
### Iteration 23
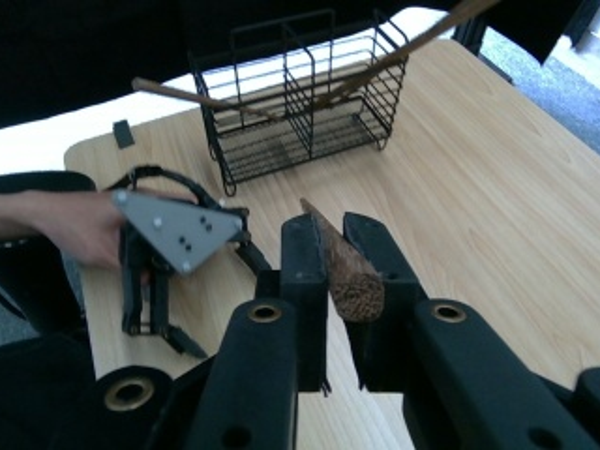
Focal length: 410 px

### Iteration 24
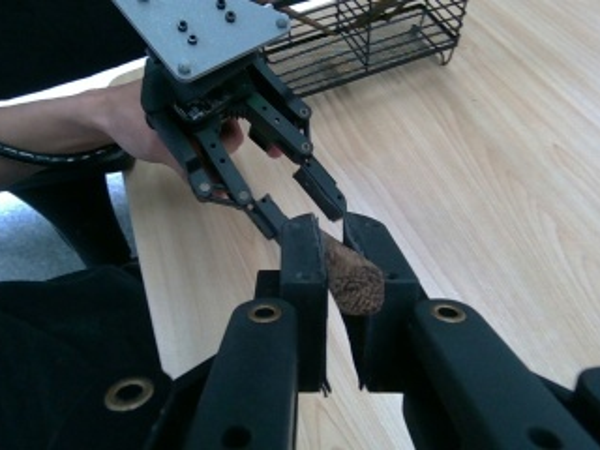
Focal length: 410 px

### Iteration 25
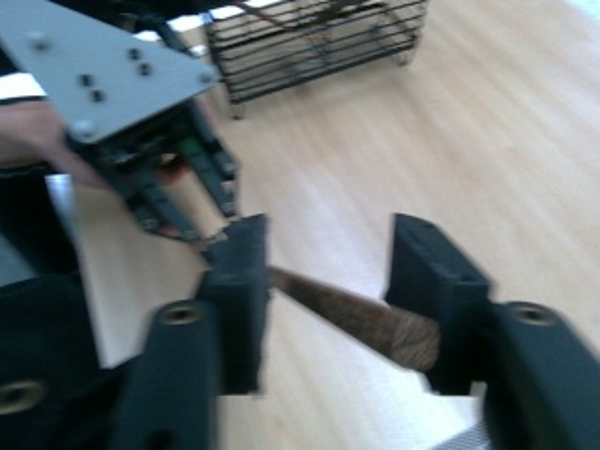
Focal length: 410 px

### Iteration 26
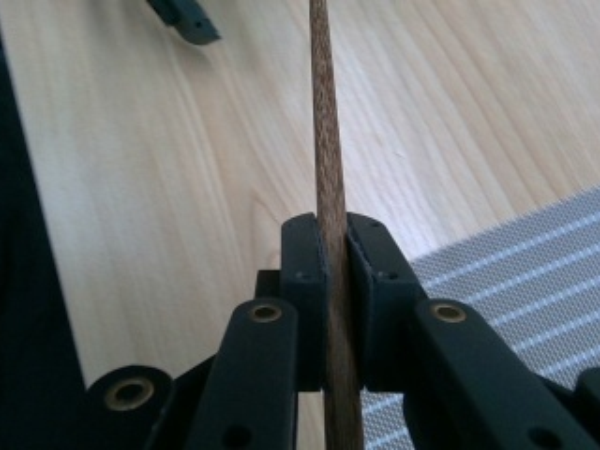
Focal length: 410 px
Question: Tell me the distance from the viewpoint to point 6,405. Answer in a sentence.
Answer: It's 19.7 cm away.

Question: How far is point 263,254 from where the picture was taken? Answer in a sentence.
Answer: It's about 19.0 cm away.

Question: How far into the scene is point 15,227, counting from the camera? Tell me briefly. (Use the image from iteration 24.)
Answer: Depth: 124.8 cm.

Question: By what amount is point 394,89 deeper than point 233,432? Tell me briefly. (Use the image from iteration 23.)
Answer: 52.1 cm farther.

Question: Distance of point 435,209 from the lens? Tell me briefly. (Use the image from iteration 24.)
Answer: Roughly 35.4 cm from the viewpoint.

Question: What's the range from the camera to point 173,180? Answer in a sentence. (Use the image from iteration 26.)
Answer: I'd say 20.1 cm.

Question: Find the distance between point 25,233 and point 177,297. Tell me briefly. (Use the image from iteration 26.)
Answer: Somewhere around 10.2 cm.

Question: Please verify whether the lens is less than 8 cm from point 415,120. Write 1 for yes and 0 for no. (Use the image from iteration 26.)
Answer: 0

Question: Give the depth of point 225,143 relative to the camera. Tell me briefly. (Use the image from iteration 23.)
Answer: Looks like 51.0 cm.

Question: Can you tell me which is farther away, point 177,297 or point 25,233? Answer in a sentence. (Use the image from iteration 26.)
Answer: I'd go with point 25,233.

